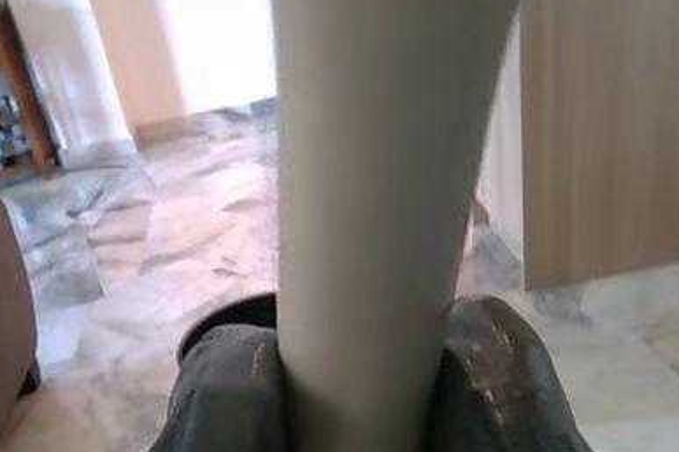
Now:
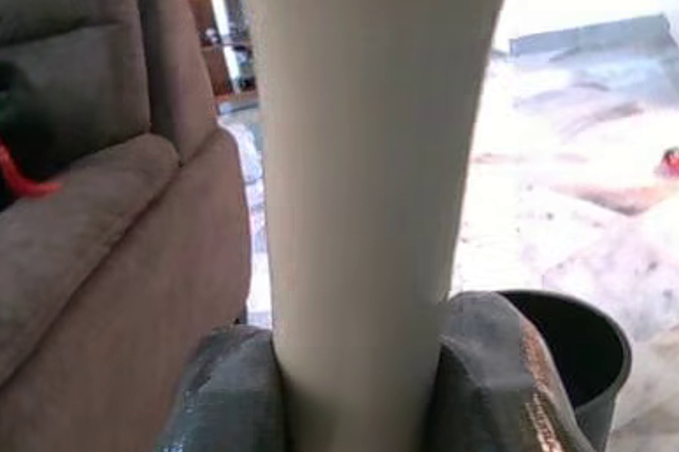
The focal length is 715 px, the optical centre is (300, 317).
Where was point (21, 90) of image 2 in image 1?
out of view
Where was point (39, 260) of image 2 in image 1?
out of view
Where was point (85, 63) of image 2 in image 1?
out of view
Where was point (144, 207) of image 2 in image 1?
out of view
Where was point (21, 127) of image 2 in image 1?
out of view
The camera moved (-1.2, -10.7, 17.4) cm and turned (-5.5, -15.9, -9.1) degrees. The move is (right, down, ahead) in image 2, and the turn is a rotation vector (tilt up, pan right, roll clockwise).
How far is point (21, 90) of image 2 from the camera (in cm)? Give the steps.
In image 1: out of view, so can't triangulate
Depth ≈ 95.7 cm
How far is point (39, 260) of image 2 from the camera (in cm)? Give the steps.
In image 1: out of view, so can't triangulate
Depth ≈ 83.5 cm
